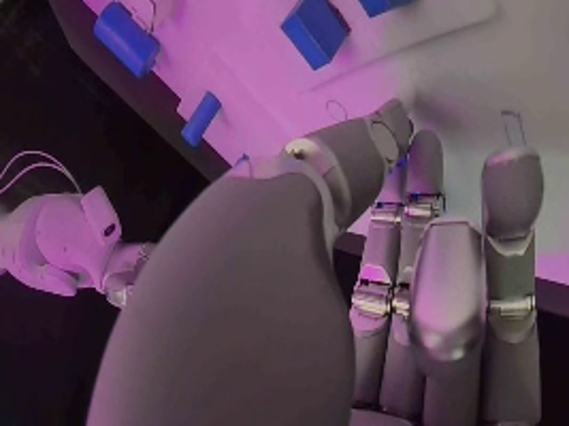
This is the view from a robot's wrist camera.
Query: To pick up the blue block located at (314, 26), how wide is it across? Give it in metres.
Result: approx. 0.021m
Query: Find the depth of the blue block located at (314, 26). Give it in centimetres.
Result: approx. 9.6cm
